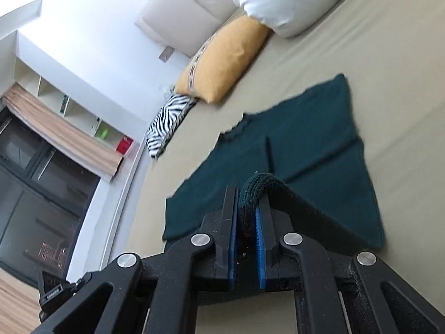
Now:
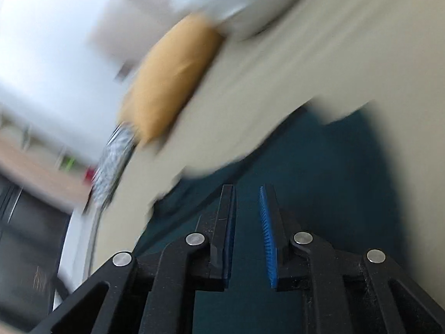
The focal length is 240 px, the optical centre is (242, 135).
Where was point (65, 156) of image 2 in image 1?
[100, 126]
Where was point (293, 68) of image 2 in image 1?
[308, 60]
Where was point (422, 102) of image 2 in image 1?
[348, 69]
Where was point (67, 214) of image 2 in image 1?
[98, 178]
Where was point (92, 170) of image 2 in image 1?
[124, 140]
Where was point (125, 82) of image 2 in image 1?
[168, 62]
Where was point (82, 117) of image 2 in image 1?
[124, 93]
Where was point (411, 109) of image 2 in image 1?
[344, 72]
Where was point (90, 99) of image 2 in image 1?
[133, 78]
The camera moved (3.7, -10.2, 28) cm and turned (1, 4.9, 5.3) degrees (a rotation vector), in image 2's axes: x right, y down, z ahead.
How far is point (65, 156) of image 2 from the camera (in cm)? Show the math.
Same point in image 1: (100, 126)
Lens distortion: too large to triangulate
Depth by eye ≈ 188.3 cm
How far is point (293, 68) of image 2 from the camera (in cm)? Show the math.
Same point in image 1: (308, 60)
Lens distortion: too large to triangulate
Depth by eye ≈ 22.1 cm
